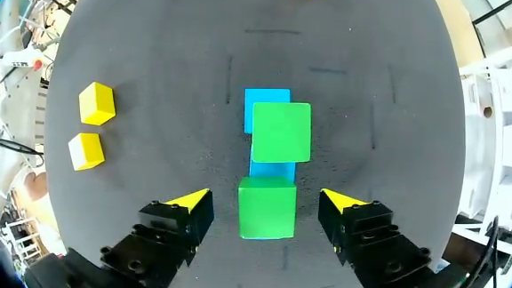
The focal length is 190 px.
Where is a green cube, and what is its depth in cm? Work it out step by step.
Location: (281, 124)
Opposite edges: (281, 103), (281, 162)
Apparent span = 162 − 103 = 59 px
True span ≈ 2.9 cm
Depth = focal length × true span / apparent span = 190 × 2.9 / 59 = 9.3 cm
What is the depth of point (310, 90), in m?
0.16
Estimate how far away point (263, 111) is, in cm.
9.3
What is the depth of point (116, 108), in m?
0.14
